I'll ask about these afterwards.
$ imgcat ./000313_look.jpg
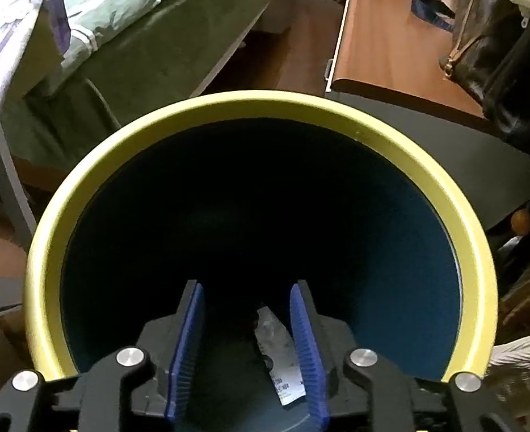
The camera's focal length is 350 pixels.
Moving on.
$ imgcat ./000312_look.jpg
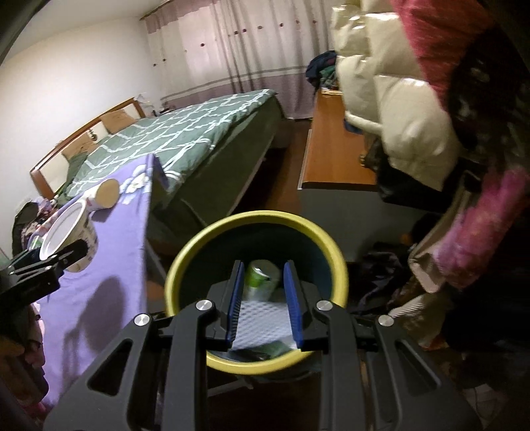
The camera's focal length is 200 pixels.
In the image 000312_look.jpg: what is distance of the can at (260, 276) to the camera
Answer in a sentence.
As far as I can tell, the can at (260, 276) is 0.331 m from the camera.
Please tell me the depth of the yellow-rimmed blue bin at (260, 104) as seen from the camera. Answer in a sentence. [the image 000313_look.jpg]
The yellow-rimmed blue bin at (260, 104) is at a depth of 0.223 m.
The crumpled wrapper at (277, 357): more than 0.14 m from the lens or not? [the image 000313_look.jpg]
Yes
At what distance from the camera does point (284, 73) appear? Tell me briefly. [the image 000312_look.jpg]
The range from the camera to point (284, 73) is 2.235 m.
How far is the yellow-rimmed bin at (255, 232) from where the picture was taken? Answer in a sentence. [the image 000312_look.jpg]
The camera sees the yellow-rimmed bin at (255, 232) at a depth of 0.331 m.
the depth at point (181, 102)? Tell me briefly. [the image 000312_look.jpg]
Point (181, 102) lies at roughly 2.843 m from the camera.
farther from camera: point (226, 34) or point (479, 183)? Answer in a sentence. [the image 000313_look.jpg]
When point (226, 34) and point (479, 183) are compared by camera distance, the farther is point (226, 34).
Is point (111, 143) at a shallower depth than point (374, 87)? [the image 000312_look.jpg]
No
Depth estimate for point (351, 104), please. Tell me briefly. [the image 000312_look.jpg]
Measured from the camera, point (351, 104) is 0.281 m away.
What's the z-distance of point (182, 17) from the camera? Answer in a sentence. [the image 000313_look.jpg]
Seen from the camera, point (182, 17) lies at a depth of 0.841 m.
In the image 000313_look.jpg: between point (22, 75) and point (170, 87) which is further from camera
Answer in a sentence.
Of the pair point (22, 75) and point (170, 87), the one farther out is point (170, 87).
